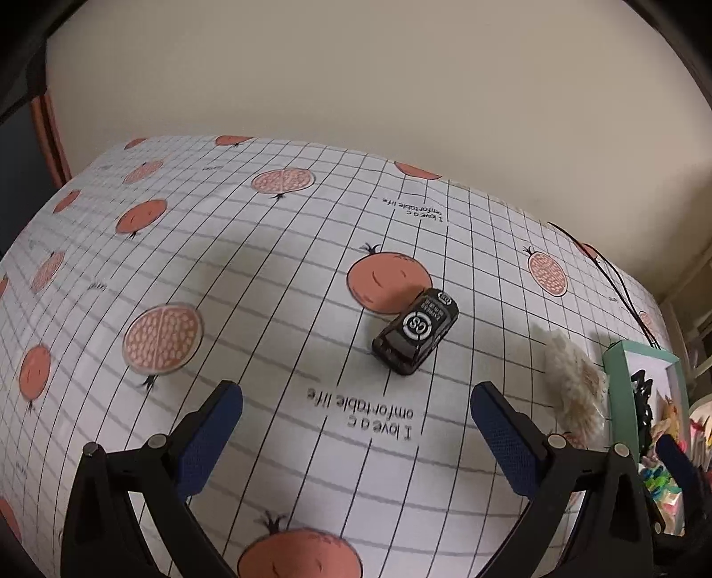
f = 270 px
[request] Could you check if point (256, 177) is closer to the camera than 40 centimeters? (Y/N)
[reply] Y
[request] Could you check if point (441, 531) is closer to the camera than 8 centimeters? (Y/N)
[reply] N
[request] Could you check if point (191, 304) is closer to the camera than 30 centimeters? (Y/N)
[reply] Y
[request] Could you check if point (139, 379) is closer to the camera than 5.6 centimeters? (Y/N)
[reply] N
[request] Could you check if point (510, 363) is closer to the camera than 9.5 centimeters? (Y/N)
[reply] N
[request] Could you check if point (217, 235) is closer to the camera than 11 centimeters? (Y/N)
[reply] N
